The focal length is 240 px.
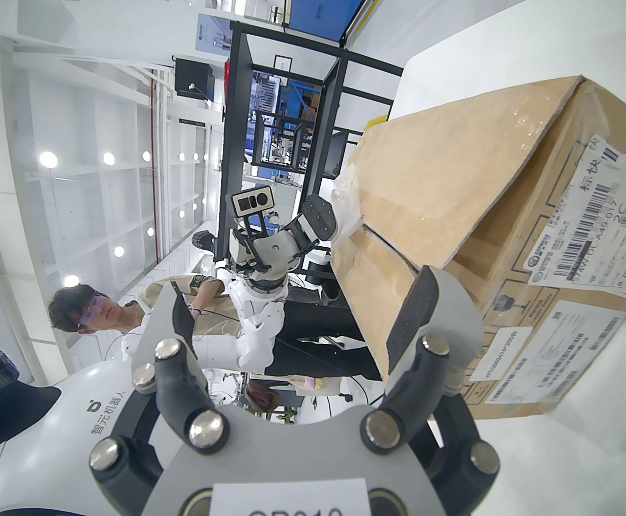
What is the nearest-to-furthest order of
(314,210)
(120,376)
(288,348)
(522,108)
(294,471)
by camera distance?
1. (294,471)
2. (522,108)
3. (314,210)
4. (120,376)
5. (288,348)

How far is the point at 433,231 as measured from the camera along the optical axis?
15.3 cm

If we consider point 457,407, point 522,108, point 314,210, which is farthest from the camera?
point 314,210

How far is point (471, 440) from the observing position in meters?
0.064

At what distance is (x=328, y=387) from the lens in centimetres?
138.0

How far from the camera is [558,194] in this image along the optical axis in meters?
0.112

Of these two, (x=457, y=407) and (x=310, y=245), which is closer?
(x=457, y=407)

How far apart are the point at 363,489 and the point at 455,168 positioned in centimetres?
17.5

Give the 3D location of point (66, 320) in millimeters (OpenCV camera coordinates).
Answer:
(-1000, 267, 938)

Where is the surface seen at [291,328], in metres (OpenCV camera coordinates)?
(-0.064, 0.300, 0.977)

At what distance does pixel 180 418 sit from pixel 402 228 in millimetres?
180

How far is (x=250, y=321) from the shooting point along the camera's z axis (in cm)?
46.3

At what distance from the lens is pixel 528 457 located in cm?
21.7

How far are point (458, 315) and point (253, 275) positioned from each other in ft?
0.880

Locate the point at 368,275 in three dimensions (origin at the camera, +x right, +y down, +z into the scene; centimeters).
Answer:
(7.2, 2.4, 27.5)

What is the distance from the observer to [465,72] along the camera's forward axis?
0.382 meters

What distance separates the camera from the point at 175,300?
9.8cm

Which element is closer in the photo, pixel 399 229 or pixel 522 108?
pixel 522 108

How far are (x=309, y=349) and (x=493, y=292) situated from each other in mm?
908

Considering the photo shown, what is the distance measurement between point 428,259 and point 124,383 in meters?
0.519

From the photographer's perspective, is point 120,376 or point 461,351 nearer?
point 461,351

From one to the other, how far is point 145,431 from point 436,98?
620 millimetres

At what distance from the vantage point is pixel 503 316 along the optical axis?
0.144m
